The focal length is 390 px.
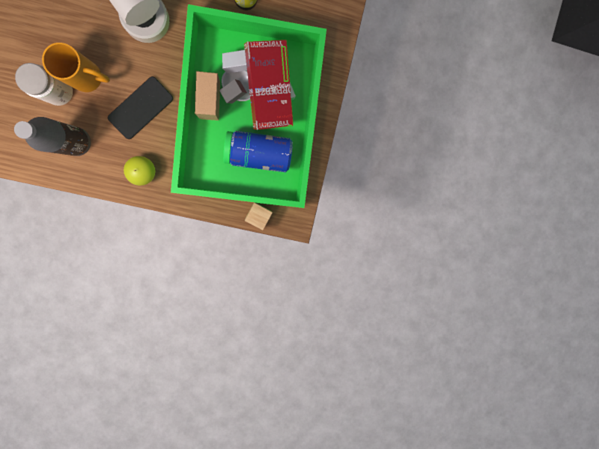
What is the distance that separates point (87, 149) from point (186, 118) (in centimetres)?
24.0

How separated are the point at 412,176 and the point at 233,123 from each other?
3.219 feet

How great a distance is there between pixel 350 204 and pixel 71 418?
57.34 inches

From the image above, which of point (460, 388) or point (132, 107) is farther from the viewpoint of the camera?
point (460, 388)

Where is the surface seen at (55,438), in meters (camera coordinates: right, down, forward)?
(-1.007, 0.883, 1.619)

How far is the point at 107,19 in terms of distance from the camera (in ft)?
2.89

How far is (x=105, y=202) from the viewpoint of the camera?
5.052ft

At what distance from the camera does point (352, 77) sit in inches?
62.96

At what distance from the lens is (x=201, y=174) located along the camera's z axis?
940 mm

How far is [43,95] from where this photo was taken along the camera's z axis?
798 millimetres

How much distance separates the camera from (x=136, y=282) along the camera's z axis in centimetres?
158.8

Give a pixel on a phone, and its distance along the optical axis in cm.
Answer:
[140, 108], 90.3 cm

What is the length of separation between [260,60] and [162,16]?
0.25m

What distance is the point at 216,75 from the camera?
844 mm

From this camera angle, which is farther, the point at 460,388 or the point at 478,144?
the point at 460,388

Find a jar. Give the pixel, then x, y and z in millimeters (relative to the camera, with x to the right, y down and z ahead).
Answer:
(42,84), at (-511, -278, 779)

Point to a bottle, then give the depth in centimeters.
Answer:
(54,136), 75.0 centimeters

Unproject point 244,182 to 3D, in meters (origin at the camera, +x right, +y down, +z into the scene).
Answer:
(-0.134, -0.101, 0.954)

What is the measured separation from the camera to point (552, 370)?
186.3 centimetres

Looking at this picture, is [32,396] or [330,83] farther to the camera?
[32,396]
